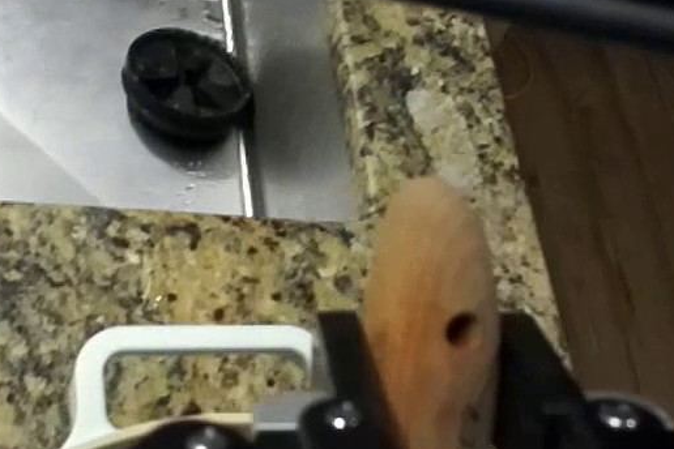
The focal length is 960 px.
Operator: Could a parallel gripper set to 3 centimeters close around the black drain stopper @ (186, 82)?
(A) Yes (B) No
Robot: B
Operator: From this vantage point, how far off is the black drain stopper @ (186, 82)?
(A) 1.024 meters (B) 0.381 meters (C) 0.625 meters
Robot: C
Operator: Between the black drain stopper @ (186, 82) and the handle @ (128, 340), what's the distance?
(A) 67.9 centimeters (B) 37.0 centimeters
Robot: B
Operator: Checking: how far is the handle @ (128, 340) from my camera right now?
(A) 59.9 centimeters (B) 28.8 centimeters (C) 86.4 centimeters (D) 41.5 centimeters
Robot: B
